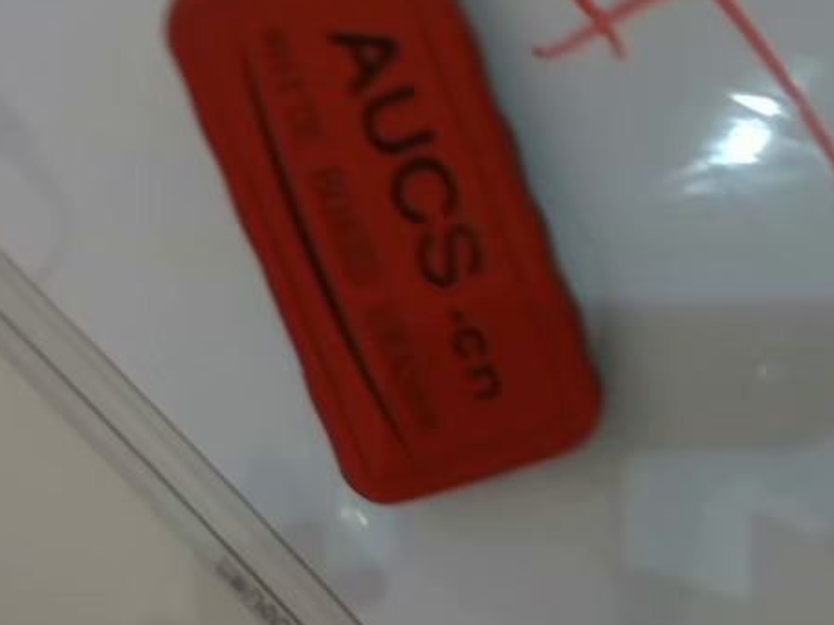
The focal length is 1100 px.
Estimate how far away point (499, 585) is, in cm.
25.5
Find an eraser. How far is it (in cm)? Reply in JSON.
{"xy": [387, 237], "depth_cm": 22.3}
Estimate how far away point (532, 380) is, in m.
0.226
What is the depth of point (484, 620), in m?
0.257
